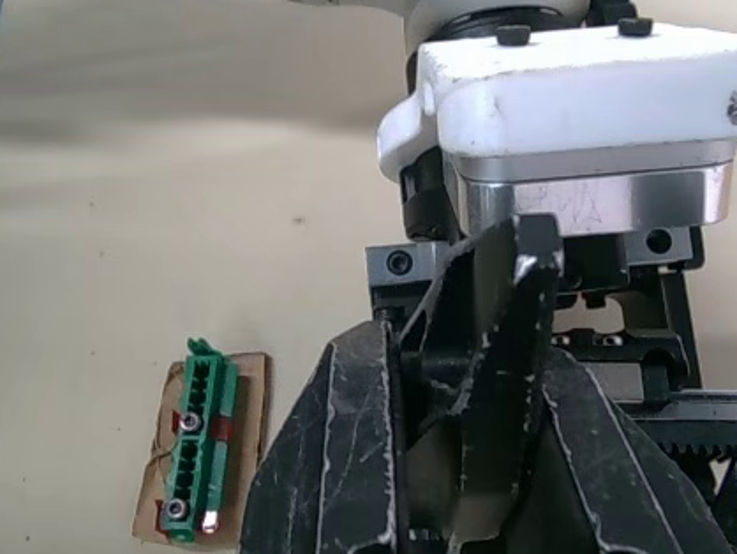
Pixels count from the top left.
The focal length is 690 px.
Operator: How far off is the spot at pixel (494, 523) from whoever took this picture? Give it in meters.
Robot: 0.080 meters
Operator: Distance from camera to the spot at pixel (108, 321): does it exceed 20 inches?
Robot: no
